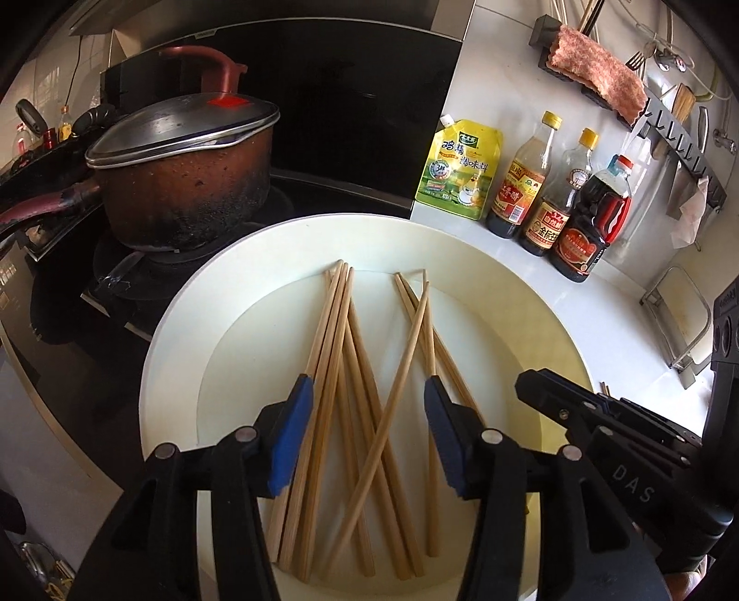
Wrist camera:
> How much larger is the depth of pixel <357, 248> than that of the lidded brown pot at <185, 175> (cm)? Number only.
9.8
> Estimate the camera's range to the wide cream bowl at <181, 333>. [cm] Number only.
13.9
> From pixel <357, 248>, how far is the wide cream bowl at <181, 333> (cm)? Number only.
16.3
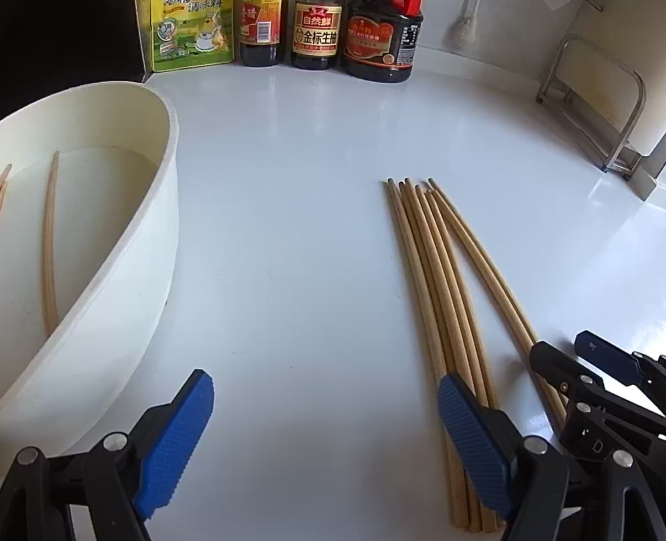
> How much larger is the depth of the yellow seasoning pouch at <191, 16> than that of pixel <493, 237> (cm)? Number only.
11.0
> Estimate the camera's range to the white oval tub at <123, 269>. [cm] Number only.
9.8
> From the yellow seasoning pouch at <191, 16>, how far is the white oval tub at <123, 269> (cm)? Number only.
45.9
